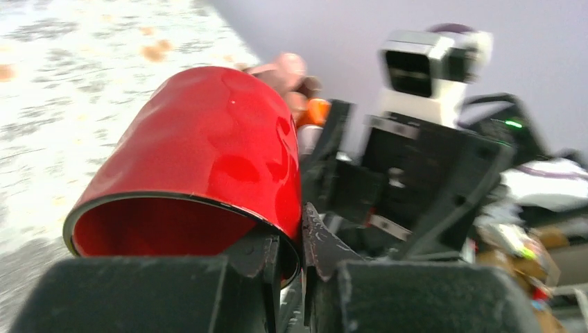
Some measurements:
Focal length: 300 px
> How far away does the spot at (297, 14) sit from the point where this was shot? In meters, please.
0.700m
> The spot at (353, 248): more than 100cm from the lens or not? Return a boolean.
false
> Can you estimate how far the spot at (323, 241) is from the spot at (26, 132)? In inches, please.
18.2in
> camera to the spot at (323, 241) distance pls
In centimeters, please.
9.1cm
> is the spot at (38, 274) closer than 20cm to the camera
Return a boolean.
false
